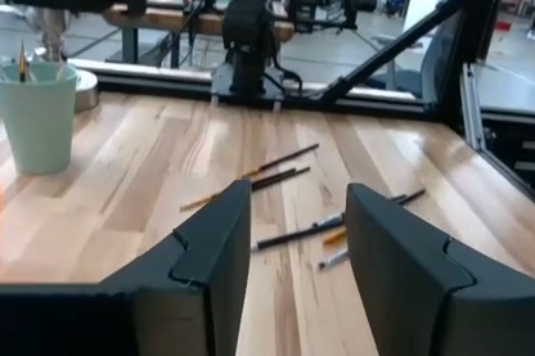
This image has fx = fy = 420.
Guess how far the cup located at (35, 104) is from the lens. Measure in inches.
Roughly 16.4in from the viewpoint.
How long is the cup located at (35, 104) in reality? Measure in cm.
Approximately 12.5cm.
